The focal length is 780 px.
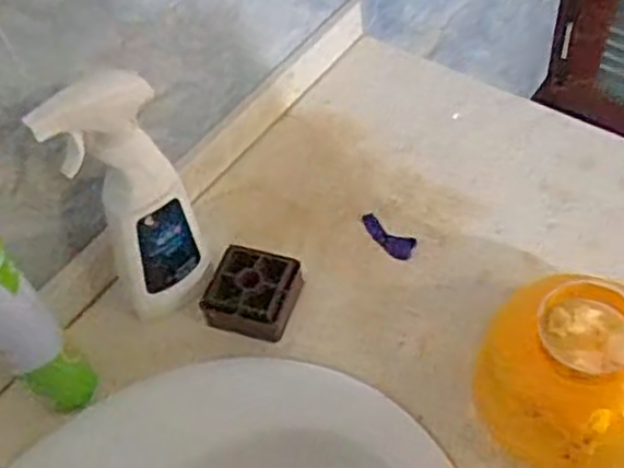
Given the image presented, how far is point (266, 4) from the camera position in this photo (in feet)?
2.96

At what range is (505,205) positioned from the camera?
0.85m

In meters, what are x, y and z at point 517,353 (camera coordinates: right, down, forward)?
(0.183, 0.107, 0.674)

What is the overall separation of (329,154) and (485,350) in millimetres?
339

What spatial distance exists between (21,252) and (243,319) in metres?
0.21

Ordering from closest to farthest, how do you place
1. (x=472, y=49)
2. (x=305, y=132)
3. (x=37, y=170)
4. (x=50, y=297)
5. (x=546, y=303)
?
(x=546, y=303)
(x=37, y=170)
(x=50, y=297)
(x=305, y=132)
(x=472, y=49)

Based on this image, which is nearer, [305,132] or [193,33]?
[193,33]

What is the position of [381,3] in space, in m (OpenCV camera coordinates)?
(0.104, -0.339, 1.140)

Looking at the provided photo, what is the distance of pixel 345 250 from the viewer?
32.29 inches

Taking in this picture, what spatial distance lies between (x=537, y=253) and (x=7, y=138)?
0.52 metres

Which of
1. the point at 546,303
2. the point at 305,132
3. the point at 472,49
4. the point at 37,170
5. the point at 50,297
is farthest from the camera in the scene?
the point at 472,49

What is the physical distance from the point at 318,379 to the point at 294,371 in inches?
0.95

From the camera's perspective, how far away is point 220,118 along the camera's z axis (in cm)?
89.4

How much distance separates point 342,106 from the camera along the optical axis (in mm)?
972

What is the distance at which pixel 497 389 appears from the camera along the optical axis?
0.67 m

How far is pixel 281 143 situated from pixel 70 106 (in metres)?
0.37

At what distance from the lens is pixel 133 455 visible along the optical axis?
2.251ft

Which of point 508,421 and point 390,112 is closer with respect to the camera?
point 508,421

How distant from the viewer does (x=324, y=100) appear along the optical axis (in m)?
0.99

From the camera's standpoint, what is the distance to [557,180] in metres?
0.86

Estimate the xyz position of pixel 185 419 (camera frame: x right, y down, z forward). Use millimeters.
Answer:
(-110, 164, 698)

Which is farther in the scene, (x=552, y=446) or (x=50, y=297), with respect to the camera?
(x=50, y=297)

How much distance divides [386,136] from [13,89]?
1.458 feet
